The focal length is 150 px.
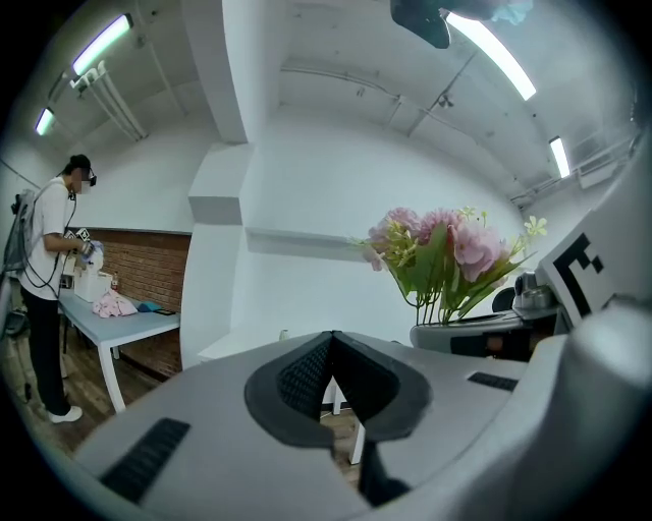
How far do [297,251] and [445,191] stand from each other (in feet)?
5.84

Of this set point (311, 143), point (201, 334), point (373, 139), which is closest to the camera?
point (201, 334)

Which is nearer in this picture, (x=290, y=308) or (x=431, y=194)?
(x=290, y=308)

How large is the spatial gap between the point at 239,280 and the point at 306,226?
599mm

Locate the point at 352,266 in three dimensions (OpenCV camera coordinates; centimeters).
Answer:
(21.0, 5.6, 123.9)

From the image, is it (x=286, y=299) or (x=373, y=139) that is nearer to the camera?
(x=286, y=299)

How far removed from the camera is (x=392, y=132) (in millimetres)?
1499

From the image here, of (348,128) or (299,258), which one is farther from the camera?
(348,128)

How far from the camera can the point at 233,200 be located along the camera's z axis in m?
0.85

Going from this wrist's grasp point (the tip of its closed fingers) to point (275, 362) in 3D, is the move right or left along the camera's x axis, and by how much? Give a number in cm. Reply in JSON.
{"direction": "left", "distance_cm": 3.3}

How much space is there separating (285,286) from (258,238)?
1.434 feet

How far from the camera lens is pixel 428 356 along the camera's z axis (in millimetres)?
62

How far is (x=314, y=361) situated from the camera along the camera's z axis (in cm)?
8.3

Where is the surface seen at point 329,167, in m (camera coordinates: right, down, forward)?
(0.020, -0.789, 1.202)

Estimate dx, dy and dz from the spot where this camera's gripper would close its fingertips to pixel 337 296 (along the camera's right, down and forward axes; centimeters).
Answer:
(7.4, 23.9, 106.4)

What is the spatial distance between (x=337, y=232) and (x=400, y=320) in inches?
36.98

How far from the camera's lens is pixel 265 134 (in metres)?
1.16

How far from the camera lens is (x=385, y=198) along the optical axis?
48.61 inches

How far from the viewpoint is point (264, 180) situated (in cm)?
106.9

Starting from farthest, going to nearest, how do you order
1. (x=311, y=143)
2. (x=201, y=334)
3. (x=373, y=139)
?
1. (x=373, y=139)
2. (x=311, y=143)
3. (x=201, y=334)

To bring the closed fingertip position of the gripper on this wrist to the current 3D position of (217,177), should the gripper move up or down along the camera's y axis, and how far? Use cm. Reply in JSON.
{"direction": "up", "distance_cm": 60.6}

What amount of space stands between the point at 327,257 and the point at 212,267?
2.738 ft

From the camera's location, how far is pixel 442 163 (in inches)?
61.72

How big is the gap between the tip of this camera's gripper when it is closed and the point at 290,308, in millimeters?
1075

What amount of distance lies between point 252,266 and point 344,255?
2.410ft

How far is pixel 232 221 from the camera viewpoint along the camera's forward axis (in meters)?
0.94

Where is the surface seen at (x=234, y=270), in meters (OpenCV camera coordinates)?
(-0.598, 0.071, 0.907)
